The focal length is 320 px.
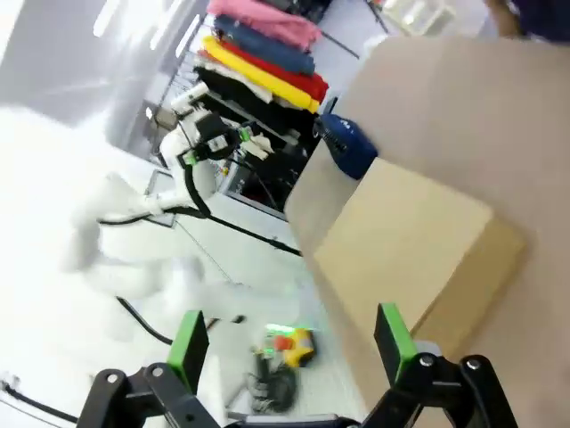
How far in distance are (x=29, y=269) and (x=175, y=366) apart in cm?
158.6

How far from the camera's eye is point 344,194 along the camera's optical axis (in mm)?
685

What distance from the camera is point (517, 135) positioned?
32.8 cm

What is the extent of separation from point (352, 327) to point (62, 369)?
1266 mm

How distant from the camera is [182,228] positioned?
1177mm

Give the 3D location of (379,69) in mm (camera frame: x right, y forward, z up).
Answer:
(240, 740, 386)

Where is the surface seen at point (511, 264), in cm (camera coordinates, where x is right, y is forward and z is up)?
(24.1, 28.4, -4.7)

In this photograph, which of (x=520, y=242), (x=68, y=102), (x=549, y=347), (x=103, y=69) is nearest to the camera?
(x=549, y=347)

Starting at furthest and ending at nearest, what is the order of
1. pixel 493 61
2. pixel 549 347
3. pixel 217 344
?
1. pixel 217 344
2. pixel 493 61
3. pixel 549 347

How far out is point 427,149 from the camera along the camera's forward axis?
0.49 meters

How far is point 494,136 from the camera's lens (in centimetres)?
36.5

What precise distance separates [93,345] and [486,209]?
1504 mm

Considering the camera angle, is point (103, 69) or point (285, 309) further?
point (103, 69)

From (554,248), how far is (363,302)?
230 mm

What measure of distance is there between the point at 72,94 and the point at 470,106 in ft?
11.13

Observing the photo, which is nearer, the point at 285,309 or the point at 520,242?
the point at 520,242

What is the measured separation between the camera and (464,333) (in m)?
0.31

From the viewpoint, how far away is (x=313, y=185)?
854mm

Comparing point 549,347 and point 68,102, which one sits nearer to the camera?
point 549,347

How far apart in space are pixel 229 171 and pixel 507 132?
9.262ft

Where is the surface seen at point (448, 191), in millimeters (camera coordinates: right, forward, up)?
(173, 313, 31)

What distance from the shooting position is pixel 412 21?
6.434ft

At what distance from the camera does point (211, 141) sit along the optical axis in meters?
0.55
